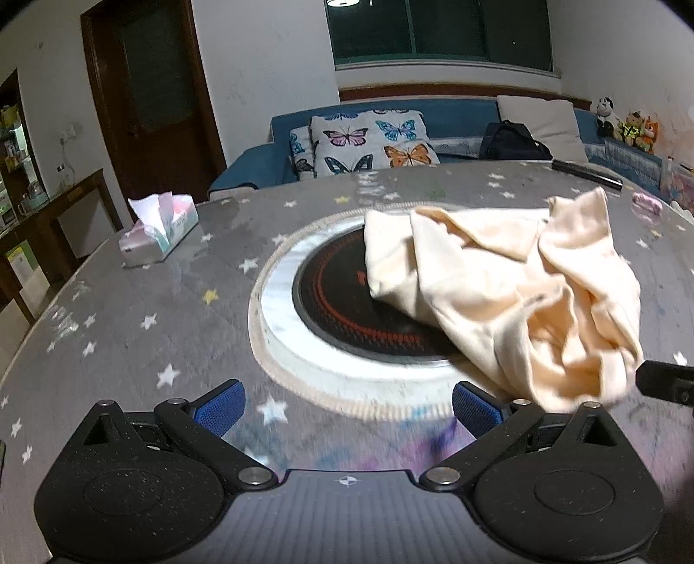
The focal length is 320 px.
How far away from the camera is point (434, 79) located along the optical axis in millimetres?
1915

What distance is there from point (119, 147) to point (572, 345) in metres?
2.555

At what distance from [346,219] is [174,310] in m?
0.243

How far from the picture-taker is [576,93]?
1.783 m

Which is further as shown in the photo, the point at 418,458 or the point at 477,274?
the point at 477,274

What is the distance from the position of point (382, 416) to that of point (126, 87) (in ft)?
8.698

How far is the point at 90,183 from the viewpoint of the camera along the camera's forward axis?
5.210ft

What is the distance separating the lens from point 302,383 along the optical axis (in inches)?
8.58

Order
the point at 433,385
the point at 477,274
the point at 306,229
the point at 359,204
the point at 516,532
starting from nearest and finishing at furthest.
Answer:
the point at 516,532, the point at 433,385, the point at 477,274, the point at 306,229, the point at 359,204

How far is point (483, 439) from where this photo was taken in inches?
2.89

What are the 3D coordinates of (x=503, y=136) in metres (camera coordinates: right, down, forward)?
(0.865, -0.946, 1.484)

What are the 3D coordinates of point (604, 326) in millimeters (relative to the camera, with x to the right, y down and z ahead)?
(171, 14, 166)

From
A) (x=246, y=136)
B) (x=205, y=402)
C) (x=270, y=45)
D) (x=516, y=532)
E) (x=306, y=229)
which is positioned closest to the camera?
(x=516, y=532)

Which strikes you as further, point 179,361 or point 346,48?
point 346,48

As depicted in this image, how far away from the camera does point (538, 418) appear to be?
80 millimetres

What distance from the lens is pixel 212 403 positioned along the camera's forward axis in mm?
110

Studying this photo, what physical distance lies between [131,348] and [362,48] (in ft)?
8.718

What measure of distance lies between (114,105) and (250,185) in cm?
158.7

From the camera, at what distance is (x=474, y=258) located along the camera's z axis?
0.992ft

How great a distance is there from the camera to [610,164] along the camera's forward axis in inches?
58.81

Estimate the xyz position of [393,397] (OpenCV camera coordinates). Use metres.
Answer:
(0.028, 0.059, 0.200)

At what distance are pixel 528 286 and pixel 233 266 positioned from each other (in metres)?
0.311

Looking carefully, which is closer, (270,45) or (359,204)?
(359,204)
